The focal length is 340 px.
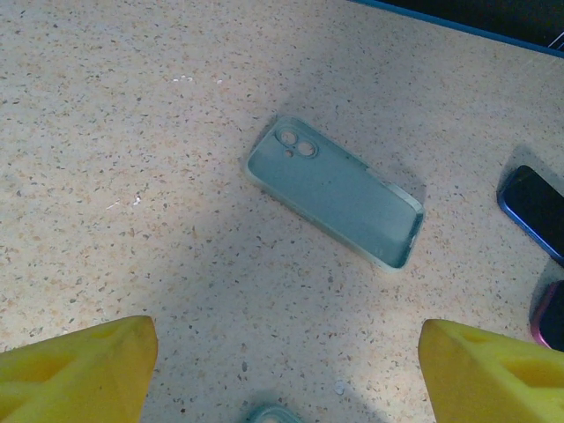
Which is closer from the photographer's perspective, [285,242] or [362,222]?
[285,242]

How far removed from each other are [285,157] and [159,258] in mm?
128

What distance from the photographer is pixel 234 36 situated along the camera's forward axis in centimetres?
33.6

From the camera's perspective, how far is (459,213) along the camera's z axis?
317 millimetres

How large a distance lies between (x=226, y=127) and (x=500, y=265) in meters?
0.270

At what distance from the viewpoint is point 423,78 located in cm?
39.2

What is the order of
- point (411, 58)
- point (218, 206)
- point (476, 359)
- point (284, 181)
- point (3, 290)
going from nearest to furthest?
point (476, 359) < point (3, 290) < point (218, 206) < point (284, 181) < point (411, 58)

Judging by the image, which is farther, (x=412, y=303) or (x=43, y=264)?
(x=412, y=303)

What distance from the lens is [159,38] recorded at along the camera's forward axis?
30.8 centimetres

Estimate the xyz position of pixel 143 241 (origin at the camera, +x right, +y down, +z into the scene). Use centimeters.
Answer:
(-9.2, 2.0, 22.7)

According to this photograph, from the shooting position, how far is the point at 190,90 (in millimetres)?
292

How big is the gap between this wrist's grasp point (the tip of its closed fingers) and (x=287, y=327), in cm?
14.2

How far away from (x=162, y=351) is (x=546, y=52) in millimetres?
654

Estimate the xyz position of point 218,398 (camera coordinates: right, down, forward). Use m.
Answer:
(-0.037, 0.110, 0.200)

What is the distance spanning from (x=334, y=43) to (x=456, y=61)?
0.172 m

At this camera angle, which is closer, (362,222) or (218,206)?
(218,206)

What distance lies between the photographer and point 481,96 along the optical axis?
1.346ft

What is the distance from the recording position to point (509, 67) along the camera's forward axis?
45.9 centimetres

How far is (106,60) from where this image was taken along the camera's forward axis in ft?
0.923

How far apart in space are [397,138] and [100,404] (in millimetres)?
326

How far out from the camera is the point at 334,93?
33.9 cm

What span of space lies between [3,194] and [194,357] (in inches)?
6.25

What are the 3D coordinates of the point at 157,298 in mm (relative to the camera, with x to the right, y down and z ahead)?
(-78, 55, 214)

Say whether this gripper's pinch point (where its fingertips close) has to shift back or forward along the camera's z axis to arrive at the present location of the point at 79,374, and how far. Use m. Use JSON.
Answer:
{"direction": "back", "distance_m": 0.031}

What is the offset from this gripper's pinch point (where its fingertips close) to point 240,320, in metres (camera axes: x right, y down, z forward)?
(-0.028, 0.037, 0.129)

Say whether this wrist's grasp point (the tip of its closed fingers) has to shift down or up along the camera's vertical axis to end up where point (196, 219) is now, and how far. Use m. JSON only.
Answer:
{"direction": "up", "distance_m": 0.028}

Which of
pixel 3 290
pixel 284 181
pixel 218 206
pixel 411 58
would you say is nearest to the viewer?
pixel 3 290
